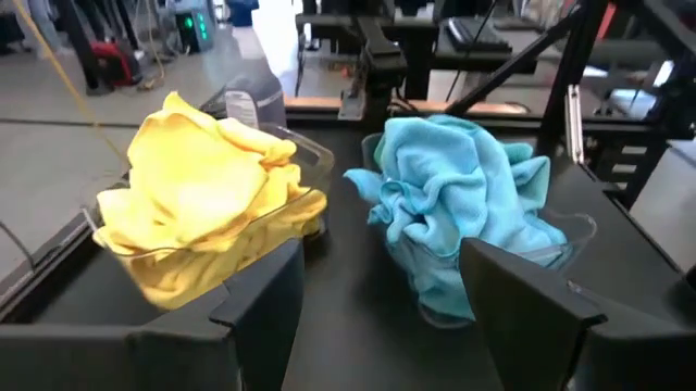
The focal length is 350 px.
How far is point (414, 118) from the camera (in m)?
0.361
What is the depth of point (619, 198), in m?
0.800
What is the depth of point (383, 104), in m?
0.737
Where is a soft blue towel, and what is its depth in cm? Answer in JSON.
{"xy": [460, 186], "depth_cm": 31.8}
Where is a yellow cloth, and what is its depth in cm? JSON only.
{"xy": [185, 231], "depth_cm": 30.3}
